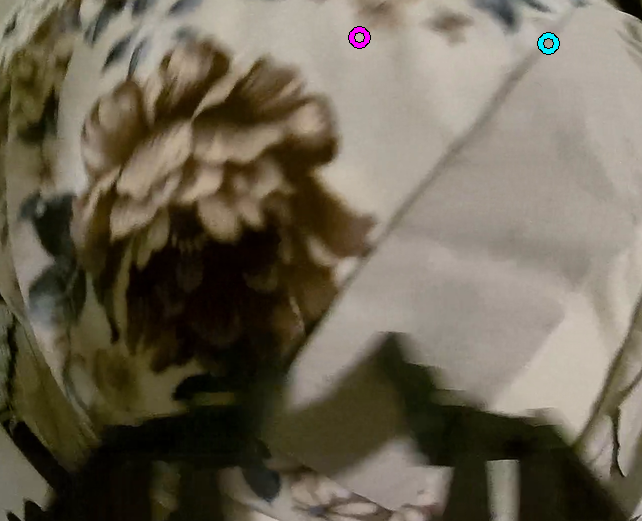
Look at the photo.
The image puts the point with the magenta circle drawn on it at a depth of 3.8 inches.
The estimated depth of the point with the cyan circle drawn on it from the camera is 3.6 inches.
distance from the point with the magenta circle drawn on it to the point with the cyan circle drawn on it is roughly 4.0 inches
